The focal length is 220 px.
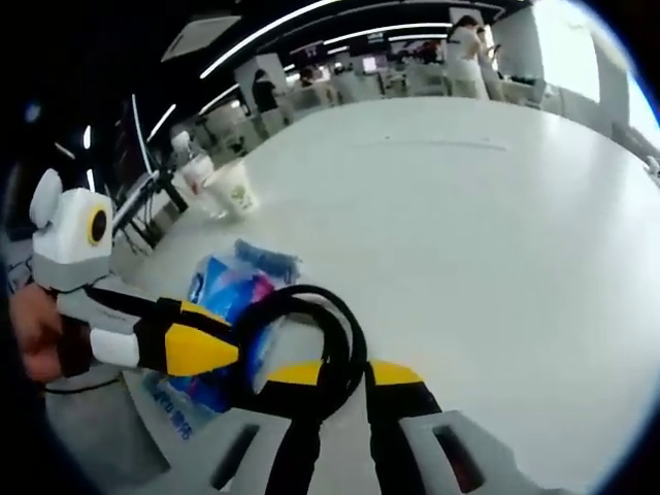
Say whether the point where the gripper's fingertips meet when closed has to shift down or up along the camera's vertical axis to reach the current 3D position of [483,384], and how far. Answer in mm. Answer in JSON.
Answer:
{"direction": "down", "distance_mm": 23}

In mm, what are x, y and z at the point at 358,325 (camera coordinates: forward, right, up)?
(138, 12, -44)

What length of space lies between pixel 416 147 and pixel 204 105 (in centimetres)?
471.3

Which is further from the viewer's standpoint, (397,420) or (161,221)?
(161,221)

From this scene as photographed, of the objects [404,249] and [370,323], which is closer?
[370,323]

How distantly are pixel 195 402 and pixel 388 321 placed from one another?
0.161m

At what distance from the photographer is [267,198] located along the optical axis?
0.340 metres

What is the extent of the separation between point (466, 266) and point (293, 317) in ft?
0.488

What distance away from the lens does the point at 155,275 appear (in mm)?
312

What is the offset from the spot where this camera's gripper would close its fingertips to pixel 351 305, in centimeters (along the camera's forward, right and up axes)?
(3.9, -0.2, 1.8)

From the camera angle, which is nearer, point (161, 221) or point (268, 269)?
point (268, 269)

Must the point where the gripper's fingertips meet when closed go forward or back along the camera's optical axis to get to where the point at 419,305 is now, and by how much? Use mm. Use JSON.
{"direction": "forward", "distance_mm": 22}

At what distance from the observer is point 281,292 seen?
169 millimetres

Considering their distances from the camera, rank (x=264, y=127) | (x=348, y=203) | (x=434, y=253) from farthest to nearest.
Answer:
(x=264, y=127) → (x=348, y=203) → (x=434, y=253)

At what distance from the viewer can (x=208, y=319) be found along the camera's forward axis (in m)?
0.141

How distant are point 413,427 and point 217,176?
376 mm

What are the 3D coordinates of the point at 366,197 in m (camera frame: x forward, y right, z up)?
(0.258, 0.033, 0.074)

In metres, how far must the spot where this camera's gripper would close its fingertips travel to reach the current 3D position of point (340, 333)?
0.018

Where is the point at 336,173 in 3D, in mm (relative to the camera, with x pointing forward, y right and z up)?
(326, -5, 132)

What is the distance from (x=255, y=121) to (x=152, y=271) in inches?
144.82

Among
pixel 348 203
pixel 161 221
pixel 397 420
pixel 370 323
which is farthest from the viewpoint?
pixel 161 221

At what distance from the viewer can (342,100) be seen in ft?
6.840

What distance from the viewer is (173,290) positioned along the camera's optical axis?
0.257 meters

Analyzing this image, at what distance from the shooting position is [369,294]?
169 millimetres

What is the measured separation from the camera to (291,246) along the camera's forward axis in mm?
234

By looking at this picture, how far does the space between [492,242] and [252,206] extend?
0.320 m

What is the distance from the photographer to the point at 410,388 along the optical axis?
71 millimetres
